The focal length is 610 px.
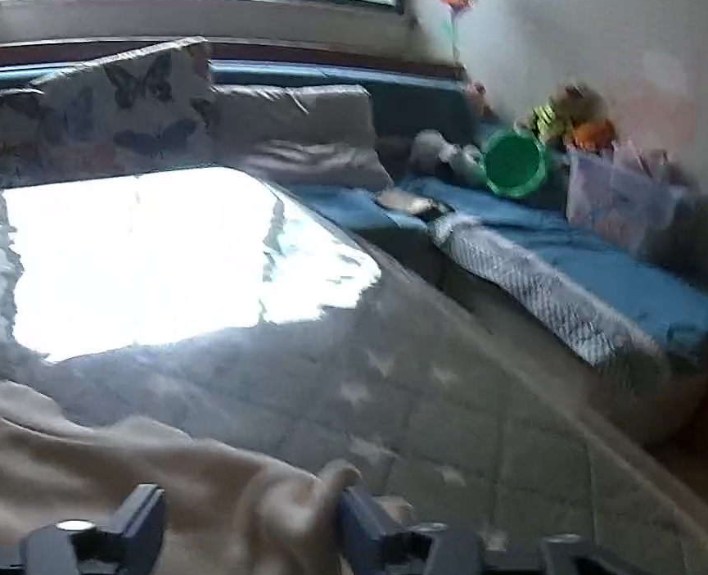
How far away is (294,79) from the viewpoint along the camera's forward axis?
211.9cm

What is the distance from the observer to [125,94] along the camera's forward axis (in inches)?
68.20

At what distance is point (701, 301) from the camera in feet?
4.743

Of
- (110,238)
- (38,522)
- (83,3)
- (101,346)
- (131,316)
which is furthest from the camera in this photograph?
(83,3)

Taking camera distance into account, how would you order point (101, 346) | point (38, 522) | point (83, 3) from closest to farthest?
point (38, 522) < point (101, 346) < point (83, 3)

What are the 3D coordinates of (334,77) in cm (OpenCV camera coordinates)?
(-5.4, -78.7, 218.8)

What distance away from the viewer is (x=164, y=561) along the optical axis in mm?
169

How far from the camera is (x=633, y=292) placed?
1408 mm

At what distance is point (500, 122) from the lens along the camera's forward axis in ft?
8.096

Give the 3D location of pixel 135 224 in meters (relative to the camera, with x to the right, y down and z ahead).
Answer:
(-0.195, -0.060, 0.522)

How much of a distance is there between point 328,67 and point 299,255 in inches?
78.29

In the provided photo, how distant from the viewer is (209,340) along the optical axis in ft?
1.149

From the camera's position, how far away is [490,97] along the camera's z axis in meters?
2.529

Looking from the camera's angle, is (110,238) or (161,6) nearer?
(110,238)

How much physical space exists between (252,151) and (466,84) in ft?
3.677

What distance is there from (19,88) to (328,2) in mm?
1733

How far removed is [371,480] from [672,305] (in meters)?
1.372

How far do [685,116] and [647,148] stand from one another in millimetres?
186

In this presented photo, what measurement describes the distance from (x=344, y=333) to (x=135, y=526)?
0.935ft

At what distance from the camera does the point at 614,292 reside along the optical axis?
139.3 centimetres

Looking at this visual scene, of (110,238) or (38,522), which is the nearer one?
(38,522)

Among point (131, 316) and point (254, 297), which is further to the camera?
point (254, 297)

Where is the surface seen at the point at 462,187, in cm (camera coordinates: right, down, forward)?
(38.3, -35.2, 209.5)
